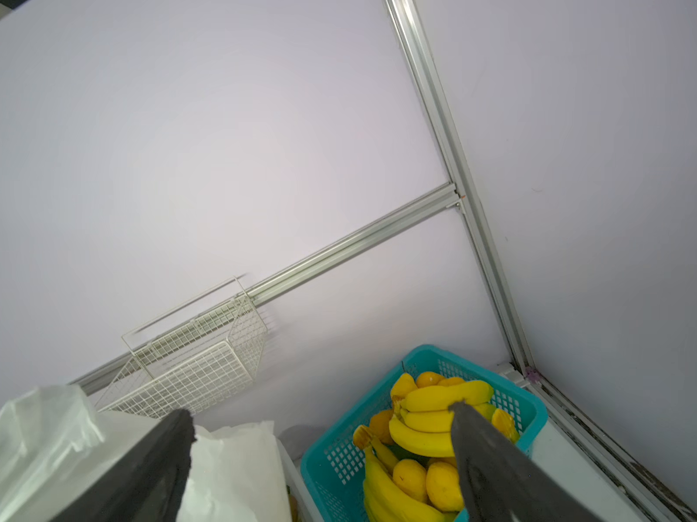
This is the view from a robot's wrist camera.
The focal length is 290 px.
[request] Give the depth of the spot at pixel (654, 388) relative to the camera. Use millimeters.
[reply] ~391 millimeters.
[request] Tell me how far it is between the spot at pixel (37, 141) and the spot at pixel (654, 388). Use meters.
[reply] ~0.937 meters.
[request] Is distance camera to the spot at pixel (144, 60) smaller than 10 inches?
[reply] No.
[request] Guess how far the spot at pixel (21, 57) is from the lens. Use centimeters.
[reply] ~39.3 centimeters.
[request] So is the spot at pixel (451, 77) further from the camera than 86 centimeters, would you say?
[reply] No.
